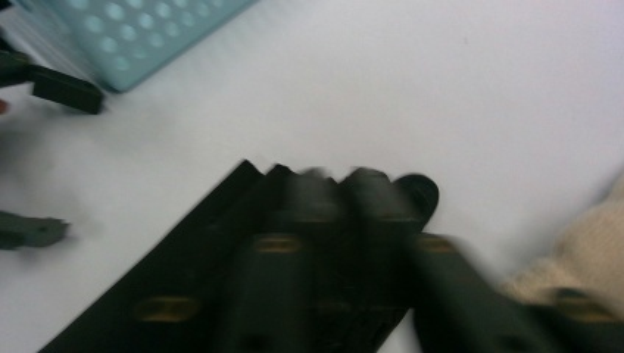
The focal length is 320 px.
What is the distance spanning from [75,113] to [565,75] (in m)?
0.350

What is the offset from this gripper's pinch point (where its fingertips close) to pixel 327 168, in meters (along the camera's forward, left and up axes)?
(0.083, -0.001, 0.014)

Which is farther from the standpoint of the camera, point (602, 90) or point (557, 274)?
point (602, 90)

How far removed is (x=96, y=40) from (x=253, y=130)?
0.371ft

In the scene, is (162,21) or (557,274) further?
(162,21)

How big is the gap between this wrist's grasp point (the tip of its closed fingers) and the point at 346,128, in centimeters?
10.6

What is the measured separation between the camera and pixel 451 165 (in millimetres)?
191

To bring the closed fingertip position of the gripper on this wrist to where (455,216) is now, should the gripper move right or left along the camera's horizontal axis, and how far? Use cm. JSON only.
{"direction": "right", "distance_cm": 7.1}

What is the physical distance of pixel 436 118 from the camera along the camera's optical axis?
20.9 cm

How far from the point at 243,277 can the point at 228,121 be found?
17.3cm

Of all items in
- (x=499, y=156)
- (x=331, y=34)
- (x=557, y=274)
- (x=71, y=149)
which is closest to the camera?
(x=557, y=274)

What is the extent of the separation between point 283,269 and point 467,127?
18.2 centimetres

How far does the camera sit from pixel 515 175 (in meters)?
0.185

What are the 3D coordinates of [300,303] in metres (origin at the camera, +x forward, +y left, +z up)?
(0.056, 0.002, -0.022)

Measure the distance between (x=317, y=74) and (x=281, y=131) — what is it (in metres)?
0.056

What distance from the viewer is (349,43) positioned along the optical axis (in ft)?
0.817

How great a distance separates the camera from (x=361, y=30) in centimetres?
25.6

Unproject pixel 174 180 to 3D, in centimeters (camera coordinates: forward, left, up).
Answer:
(19.9, 8.5, -0.2)

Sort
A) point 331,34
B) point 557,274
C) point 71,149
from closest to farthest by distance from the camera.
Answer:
point 557,274 < point 71,149 < point 331,34

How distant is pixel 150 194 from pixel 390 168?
0.147 metres

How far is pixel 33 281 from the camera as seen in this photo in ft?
0.568

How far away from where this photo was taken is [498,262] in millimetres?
163

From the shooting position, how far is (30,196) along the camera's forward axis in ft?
0.654

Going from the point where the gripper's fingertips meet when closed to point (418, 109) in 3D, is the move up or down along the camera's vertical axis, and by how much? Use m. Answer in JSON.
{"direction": "up", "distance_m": 0.054}

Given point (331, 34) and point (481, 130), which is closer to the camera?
point (481, 130)

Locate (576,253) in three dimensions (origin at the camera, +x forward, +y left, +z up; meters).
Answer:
(0.134, -0.112, -0.032)

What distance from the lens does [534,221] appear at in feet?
0.562
